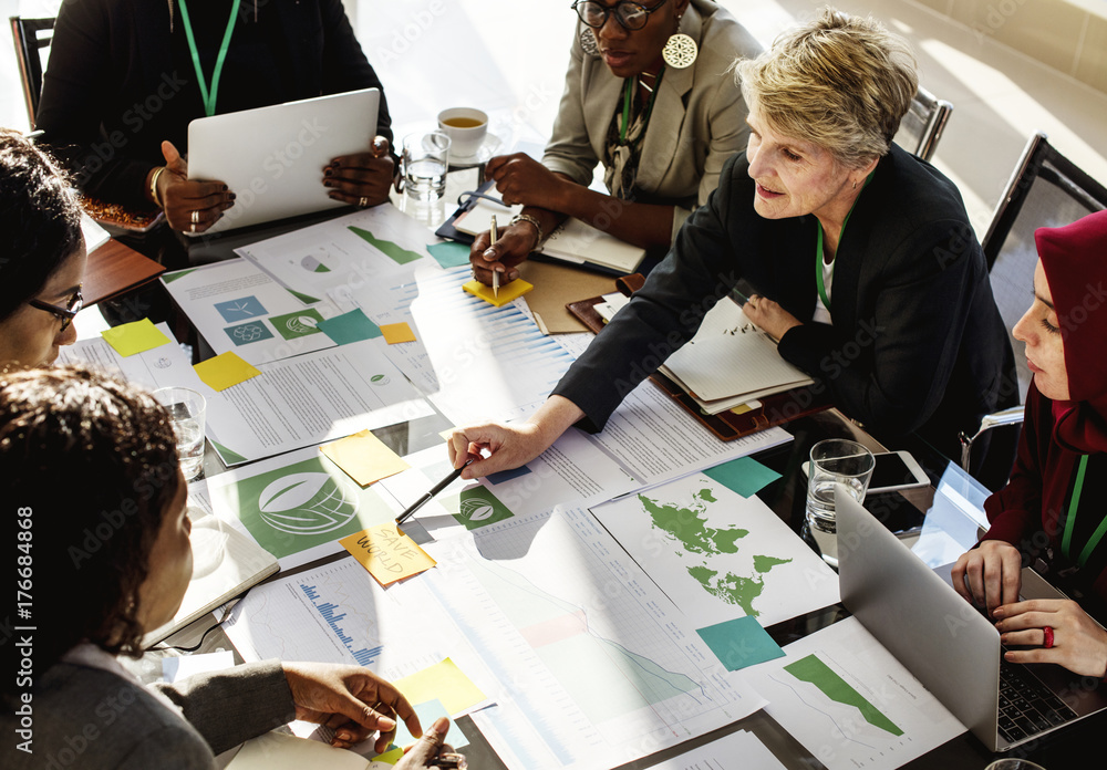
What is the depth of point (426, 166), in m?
2.33
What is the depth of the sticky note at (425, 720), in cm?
112.6
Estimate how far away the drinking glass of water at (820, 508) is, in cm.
146.5
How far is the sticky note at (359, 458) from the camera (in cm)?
152.4
